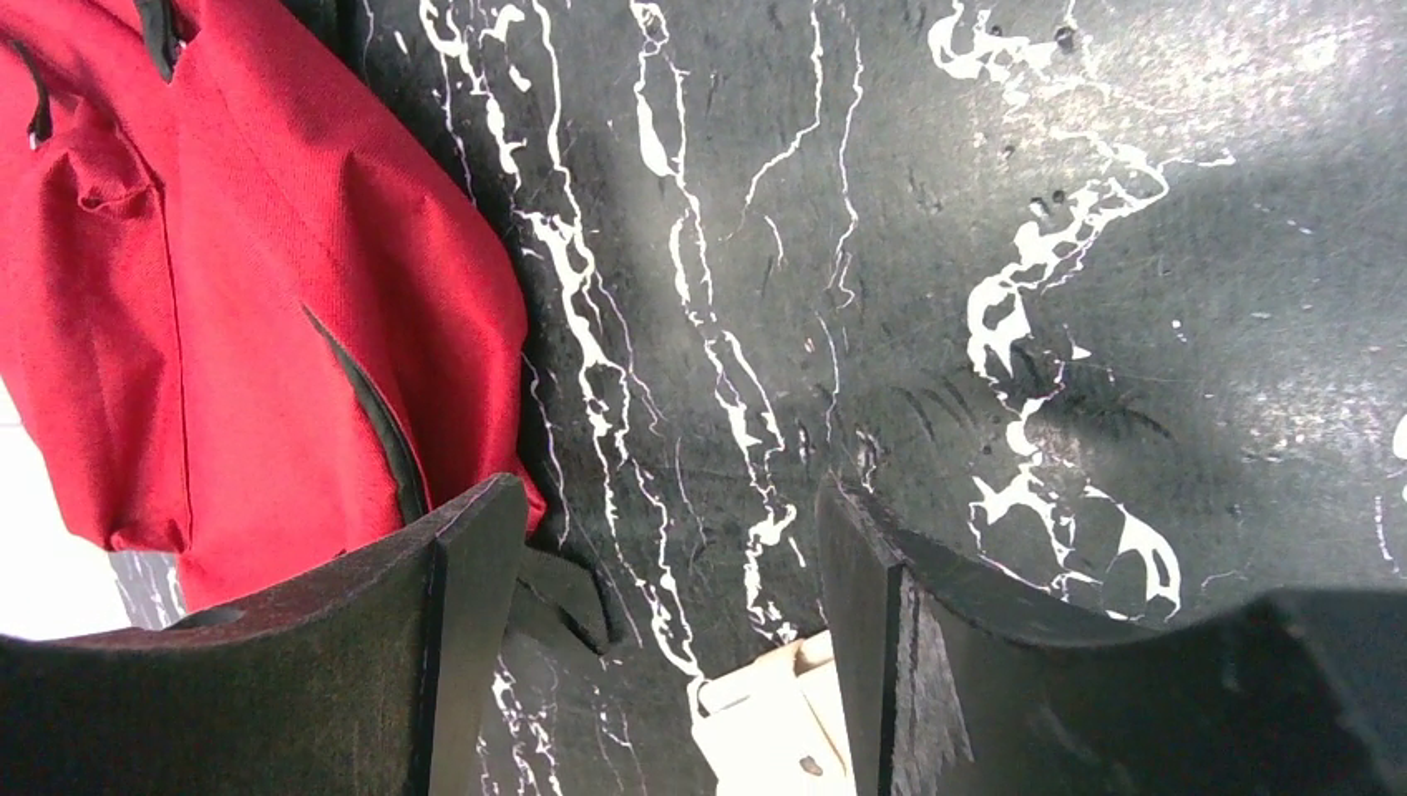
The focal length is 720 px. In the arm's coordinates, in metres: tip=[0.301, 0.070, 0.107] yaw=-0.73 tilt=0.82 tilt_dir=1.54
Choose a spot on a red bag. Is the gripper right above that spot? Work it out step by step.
Red bag: at (266, 322)
Going straight down, the gripper lands at: (849, 391)
Gap right in the picture ≈ -0.205 m
Gap up in the picture ≈ 0.014 m
Picture right, in the arm's axes = (cos(yaw), sin(yaw)) = (cos(-0.73), sin(-0.73)) = (0.745, -0.667)
Picture up, in the arm's axes = (-sin(yaw), cos(yaw)) = (0.667, 0.745)
Move = gap right * picture right + gap up * picture up = -0.205 * (0.745, -0.667) + 0.014 * (0.667, 0.745) = (-0.143, 0.147) m
Target = tip + move = (0.301, 0.070) + (-0.143, 0.147) = (0.158, 0.217) m
Distance to move = sqrt((-0.143)^2 + 0.147^2) = 0.205 m
Lined up (within 0.02 m)? 0.205 >= 0.02, so no
